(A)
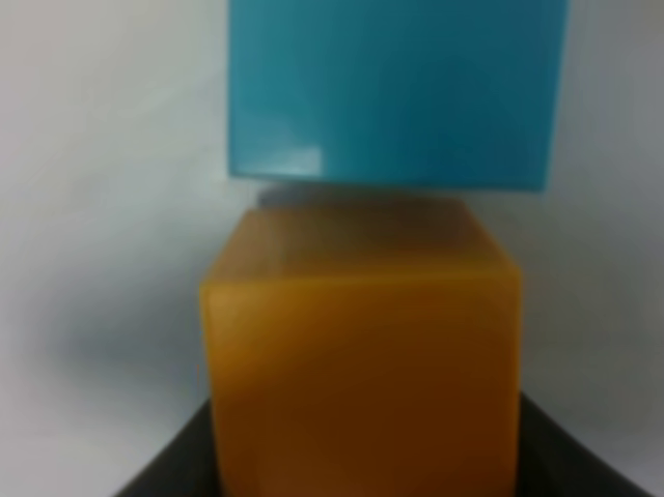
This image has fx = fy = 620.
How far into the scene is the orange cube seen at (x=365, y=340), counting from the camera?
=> The orange cube seen at (x=365, y=340) sits about 8.2 cm away.
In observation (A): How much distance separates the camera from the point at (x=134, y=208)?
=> Roughly 11.7 cm.
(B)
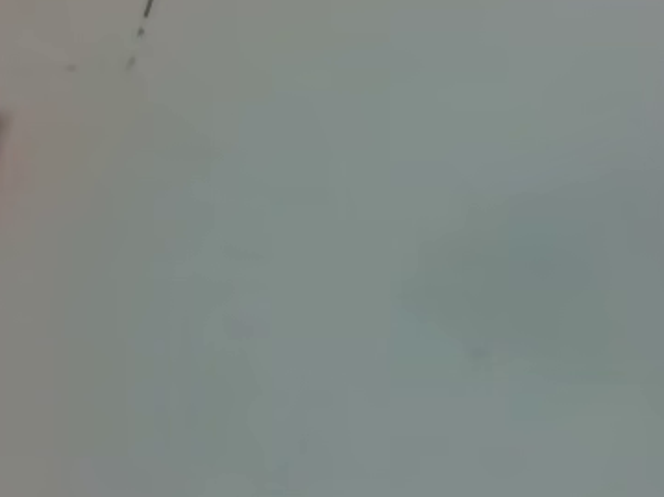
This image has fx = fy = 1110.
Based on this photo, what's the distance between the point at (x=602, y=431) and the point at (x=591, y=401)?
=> Estimated: 1.2 cm.
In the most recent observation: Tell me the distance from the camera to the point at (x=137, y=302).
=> I'd say 41.7 cm.
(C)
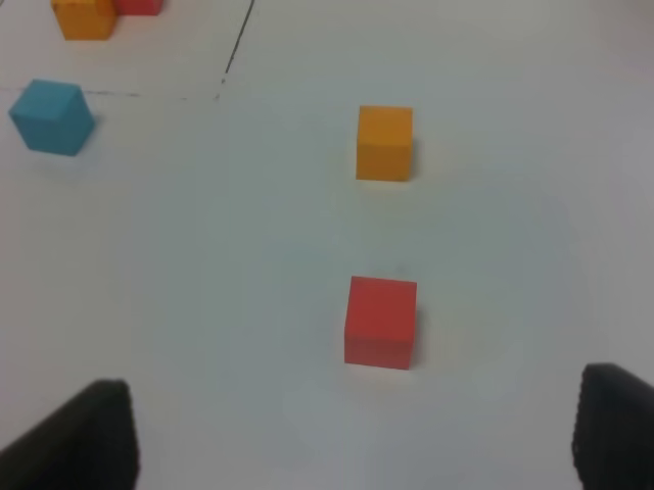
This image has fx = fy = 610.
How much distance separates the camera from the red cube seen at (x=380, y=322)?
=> About 33.2 cm from the camera.
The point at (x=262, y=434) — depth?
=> It's roughly 33.0 cm from the lens.
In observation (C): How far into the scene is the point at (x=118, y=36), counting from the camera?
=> Looks like 53.9 cm.
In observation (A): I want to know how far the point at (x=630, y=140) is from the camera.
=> It's roughly 10.9 cm from the lens.
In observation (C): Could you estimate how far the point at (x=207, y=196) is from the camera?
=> Its depth is about 43.1 cm.
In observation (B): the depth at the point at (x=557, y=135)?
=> About 45.5 cm from the camera.
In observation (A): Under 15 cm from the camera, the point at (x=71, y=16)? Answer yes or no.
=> Yes
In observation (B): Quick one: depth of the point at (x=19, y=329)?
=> The point at (x=19, y=329) sits about 41.3 cm away.
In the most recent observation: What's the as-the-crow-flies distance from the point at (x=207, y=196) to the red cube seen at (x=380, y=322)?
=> Close to 16.8 cm.
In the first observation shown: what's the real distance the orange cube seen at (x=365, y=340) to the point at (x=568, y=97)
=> Close to 5.8 cm.
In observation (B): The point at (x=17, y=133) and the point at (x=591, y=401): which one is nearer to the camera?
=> Going with the point at (x=591, y=401).
